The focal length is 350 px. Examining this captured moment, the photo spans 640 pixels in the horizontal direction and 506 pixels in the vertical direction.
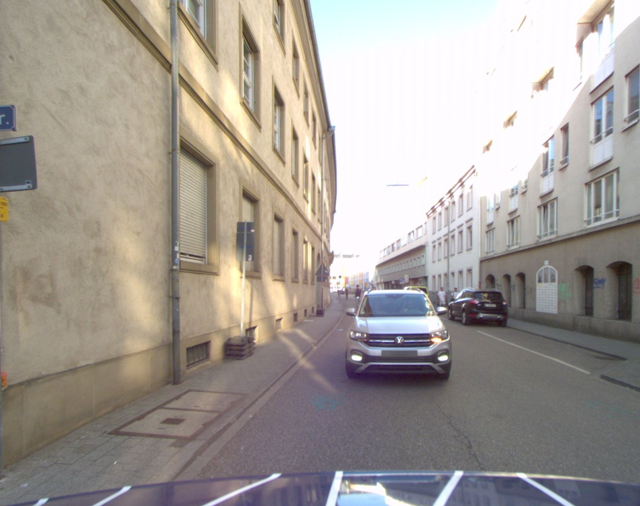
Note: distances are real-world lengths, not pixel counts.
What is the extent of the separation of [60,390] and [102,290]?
3.87 feet

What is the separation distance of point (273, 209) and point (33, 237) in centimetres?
847

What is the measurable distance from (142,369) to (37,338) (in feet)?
5.41

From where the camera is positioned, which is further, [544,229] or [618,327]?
[544,229]

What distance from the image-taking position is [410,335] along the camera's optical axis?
17.9 ft

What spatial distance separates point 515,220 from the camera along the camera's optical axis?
17.9 m

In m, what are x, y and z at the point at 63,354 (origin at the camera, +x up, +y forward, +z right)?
(-1.07, 3.73, -2.64)

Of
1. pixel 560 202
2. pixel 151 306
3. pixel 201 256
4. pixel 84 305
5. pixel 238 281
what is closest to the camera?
pixel 84 305

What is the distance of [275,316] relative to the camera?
11711 millimetres

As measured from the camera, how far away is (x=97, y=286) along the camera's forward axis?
4.27 metres

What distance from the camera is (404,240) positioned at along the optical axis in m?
50.6

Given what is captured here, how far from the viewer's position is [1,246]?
10.7 feet

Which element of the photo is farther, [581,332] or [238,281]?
[581,332]

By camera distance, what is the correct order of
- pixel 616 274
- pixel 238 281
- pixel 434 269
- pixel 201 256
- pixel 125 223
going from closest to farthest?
pixel 125 223 → pixel 201 256 → pixel 238 281 → pixel 616 274 → pixel 434 269

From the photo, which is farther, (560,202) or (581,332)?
(560,202)

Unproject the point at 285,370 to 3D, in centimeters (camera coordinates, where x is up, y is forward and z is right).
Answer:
(-245, 713, -68)

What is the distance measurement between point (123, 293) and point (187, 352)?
1863 millimetres

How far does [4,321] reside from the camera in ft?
10.5

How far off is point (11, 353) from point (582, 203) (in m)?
15.2

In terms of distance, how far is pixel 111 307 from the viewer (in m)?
4.44

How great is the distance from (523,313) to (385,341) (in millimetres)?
14001

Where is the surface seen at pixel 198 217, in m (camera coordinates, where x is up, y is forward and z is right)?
(0.64, 7.20, -2.33)

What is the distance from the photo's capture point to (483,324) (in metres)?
16.8
